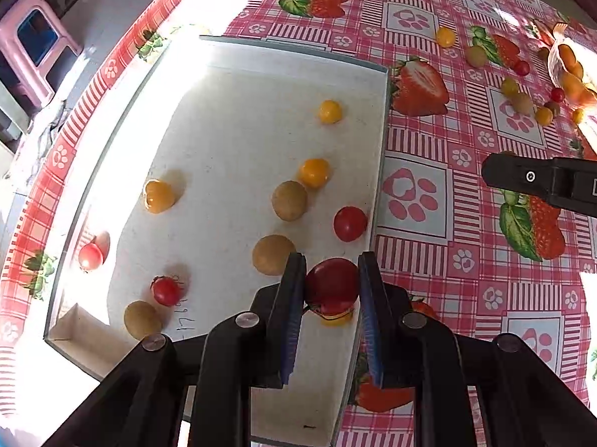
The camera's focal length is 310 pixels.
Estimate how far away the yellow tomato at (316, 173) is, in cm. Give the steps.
True size ≈ 2.2 cm
Edge pixels: (298, 173), (330, 173)
Size in the image = 330 - 298 = 32 px
Depth = focal length · true size / size in the image = 310 · 2.2 / 32 = 21.3 cm
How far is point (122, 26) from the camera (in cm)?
109.2
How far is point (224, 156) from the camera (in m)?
0.230
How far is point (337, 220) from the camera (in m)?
0.204
